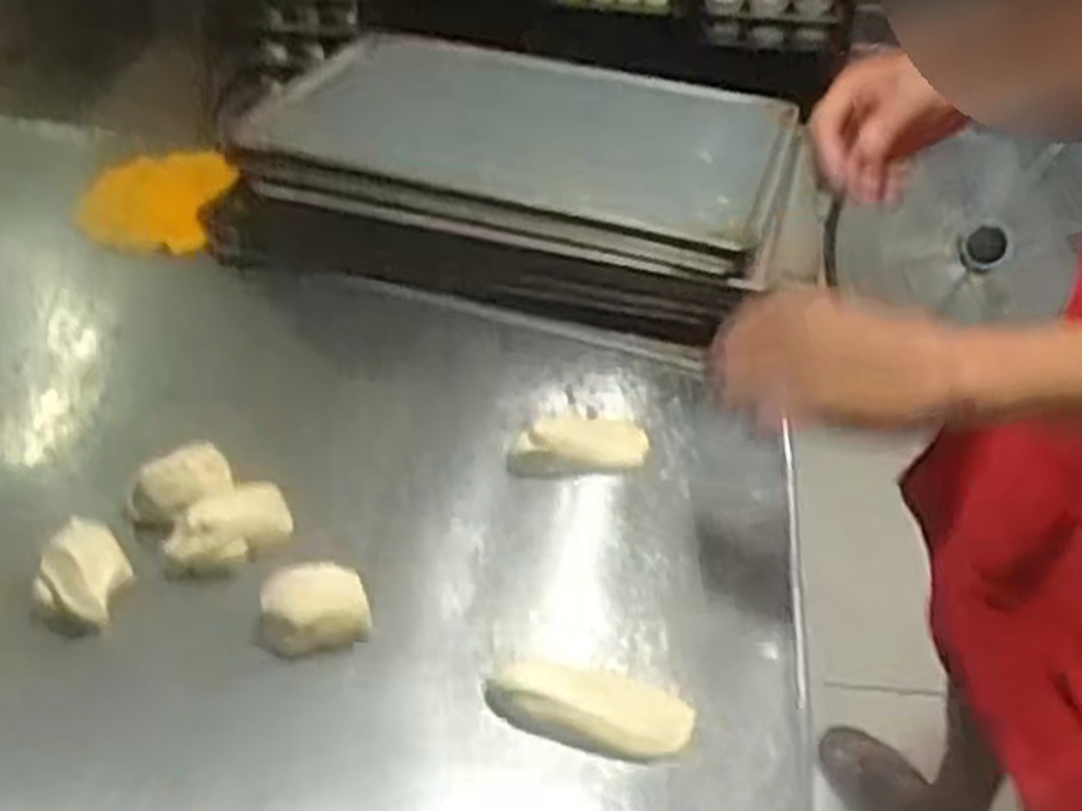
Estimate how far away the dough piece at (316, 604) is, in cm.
73.1
